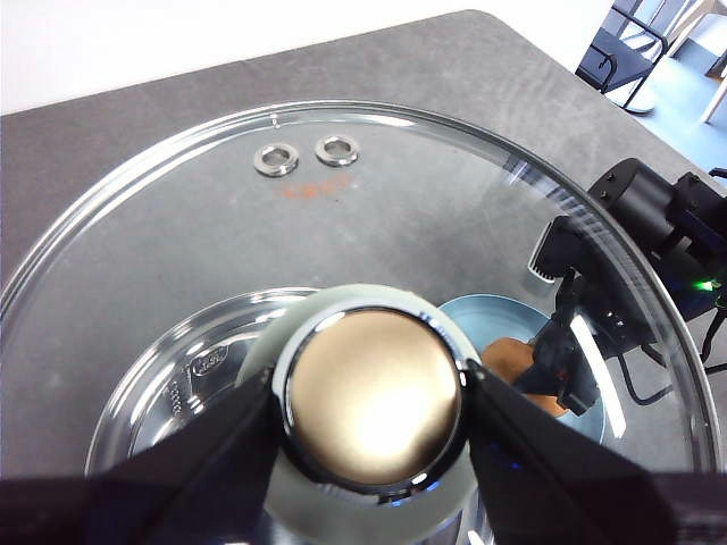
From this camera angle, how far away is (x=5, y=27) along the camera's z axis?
537mm

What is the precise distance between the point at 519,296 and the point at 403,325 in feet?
1.278

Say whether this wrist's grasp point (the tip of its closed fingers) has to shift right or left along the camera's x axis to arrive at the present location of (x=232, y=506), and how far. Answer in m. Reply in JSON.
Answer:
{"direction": "left", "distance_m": 0.025}

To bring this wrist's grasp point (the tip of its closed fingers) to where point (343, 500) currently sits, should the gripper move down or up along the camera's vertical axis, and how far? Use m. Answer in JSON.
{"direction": "down", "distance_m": 0.020}

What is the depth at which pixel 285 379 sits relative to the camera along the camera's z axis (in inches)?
4.38

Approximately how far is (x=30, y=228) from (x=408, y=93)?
54.7cm

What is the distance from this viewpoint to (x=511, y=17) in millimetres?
1139

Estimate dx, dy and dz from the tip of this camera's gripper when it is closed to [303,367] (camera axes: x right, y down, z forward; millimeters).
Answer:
(-14, -7, -23)

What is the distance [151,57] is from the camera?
0.676m

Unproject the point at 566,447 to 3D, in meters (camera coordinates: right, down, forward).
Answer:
(0.032, 0.029, 0.087)

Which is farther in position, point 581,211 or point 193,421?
point 581,211

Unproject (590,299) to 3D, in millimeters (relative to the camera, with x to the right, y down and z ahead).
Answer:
(123, 15, 292)

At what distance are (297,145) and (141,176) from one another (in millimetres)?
74

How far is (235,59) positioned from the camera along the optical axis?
0.765m

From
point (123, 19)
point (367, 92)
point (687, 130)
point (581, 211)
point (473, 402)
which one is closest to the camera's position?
point (473, 402)

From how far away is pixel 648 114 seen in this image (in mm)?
2239

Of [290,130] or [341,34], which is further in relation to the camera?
[341,34]

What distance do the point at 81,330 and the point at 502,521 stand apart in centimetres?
42.0

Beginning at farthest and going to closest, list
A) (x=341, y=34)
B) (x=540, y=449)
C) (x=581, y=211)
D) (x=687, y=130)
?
(x=687, y=130) → (x=341, y=34) → (x=581, y=211) → (x=540, y=449)

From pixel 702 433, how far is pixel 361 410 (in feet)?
0.435

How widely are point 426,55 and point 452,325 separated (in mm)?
866

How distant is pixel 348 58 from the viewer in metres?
0.835

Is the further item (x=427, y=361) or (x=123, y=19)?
(x=123, y=19)

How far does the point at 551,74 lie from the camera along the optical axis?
0.938 m

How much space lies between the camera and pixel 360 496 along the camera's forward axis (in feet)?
0.337

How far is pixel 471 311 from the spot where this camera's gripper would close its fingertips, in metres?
0.451

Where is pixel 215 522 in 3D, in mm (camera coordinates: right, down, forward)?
(-26, 41, 85)
